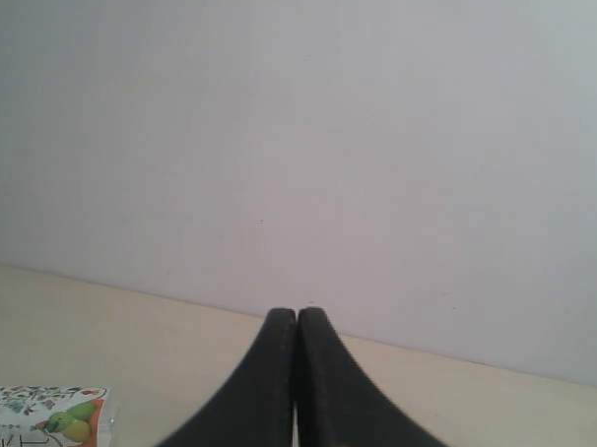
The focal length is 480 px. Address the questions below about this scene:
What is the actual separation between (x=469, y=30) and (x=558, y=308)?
0.39 meters

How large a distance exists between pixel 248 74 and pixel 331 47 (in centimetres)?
12.2

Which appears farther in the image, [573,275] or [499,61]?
[573,275]

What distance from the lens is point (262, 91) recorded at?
68.1 cm

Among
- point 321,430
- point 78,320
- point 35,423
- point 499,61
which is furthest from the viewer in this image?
point 78,320

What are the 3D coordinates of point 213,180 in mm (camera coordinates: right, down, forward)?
(-130, -66, 739)

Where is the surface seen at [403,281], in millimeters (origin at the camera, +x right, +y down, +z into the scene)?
(154, 84, 717)

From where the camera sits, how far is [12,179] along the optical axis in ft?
2.70

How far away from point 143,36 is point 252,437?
729 millimetres

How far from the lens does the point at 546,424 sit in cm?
61.1

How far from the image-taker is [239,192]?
735 millimetres

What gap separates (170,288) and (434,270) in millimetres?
426

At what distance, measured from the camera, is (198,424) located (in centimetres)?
7.1

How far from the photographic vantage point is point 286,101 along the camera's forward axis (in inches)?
26.66

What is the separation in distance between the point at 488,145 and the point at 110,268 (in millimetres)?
625

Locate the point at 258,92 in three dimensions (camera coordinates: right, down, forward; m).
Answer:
(-0.056, -0.186, 0.682)

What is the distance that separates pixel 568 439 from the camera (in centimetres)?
59.0

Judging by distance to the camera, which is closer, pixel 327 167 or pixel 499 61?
pixel 499 61

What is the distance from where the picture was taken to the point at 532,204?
64.4 cm

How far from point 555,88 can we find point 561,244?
0.669 ft

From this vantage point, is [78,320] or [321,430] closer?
[321,430]

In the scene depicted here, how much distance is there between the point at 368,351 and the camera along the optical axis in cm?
72.7

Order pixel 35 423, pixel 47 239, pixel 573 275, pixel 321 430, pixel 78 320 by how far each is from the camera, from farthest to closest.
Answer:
pixel 47 239, pixel 78 320, pixel 573 275, pixel 35 423, pixel 321 430
